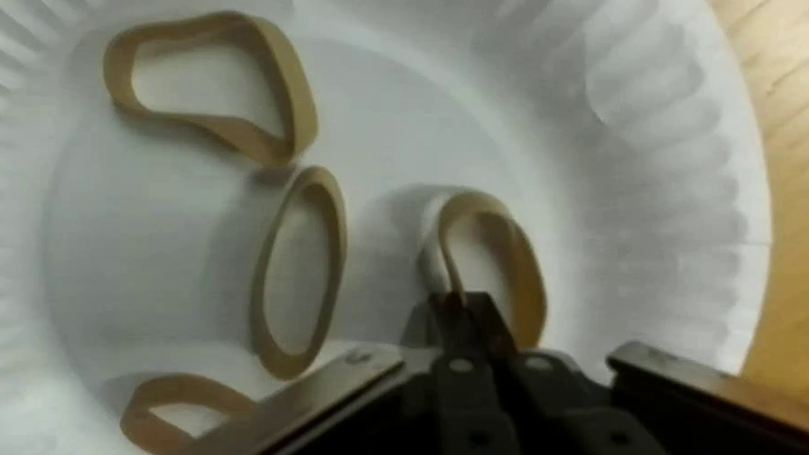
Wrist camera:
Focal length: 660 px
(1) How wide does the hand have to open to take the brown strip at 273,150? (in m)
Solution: 0.029 m
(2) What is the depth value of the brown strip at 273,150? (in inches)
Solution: 6.5 in
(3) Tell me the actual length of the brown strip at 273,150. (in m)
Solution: 0.051 m
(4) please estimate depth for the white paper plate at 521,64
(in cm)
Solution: 15.3 cm
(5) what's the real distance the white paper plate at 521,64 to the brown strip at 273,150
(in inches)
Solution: 2.5 in
